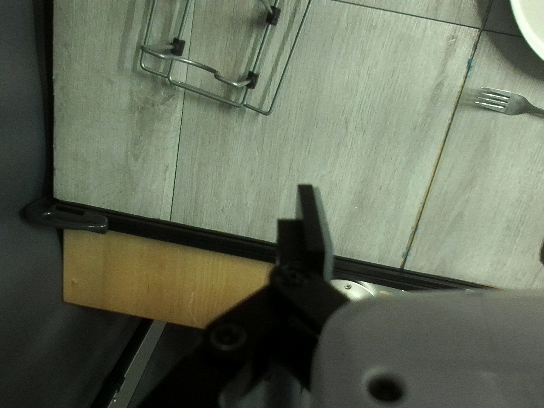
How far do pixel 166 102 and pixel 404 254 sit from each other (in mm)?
351

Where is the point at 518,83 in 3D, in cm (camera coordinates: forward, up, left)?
(44.9, 13.2, -27.1)

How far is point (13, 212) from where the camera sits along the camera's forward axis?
483mm

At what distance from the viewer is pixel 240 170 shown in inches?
19.89

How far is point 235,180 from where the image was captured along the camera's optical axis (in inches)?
20.06

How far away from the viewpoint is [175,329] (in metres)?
0.849

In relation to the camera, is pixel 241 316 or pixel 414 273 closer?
pixel 241 316

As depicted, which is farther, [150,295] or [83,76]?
[150,295]

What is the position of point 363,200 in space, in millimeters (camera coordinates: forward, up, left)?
(506, 4, -113)

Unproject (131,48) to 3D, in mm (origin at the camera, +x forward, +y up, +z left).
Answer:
(465, 178, 161)

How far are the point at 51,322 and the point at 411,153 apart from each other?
52.3 cm

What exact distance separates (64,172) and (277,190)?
0.275 meters

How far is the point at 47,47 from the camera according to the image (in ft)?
1.548

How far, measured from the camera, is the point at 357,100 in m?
0.467

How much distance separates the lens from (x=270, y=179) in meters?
0.506

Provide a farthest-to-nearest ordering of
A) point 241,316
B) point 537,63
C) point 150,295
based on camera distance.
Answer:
point 150,295 > point 537,63 > point 241,316

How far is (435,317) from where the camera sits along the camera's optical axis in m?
0.076

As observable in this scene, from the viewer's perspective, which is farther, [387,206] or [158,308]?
[158,308]

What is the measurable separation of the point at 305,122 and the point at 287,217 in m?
0.122

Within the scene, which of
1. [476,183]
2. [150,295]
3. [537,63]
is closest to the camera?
[537,63]

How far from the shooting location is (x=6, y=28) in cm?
42.1

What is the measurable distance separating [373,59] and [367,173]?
0.130 meters

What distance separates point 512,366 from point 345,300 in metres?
0.033
